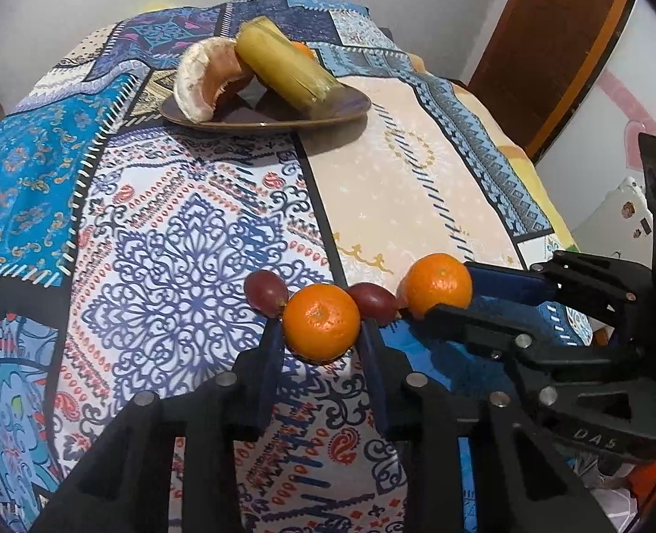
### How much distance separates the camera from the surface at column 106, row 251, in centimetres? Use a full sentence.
From where the picture was taken, the surface at column 106, row 251 is about 13.2 cm away.

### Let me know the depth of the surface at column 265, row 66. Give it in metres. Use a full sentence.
The camera is separated from the surface at column 265, row 66 by 0.168 m.

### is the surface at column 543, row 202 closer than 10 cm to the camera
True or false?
False.

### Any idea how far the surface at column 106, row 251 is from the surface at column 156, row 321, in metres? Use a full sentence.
The distance of the surface at column 106, row 251 from the surface at column 156, row 321 is about 0.060 m.

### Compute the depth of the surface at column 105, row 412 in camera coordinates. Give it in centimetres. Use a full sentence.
The camera is separated from the surface at column 105, row 412 by 9.0 cm.

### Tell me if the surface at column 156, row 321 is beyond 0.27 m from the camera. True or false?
False.

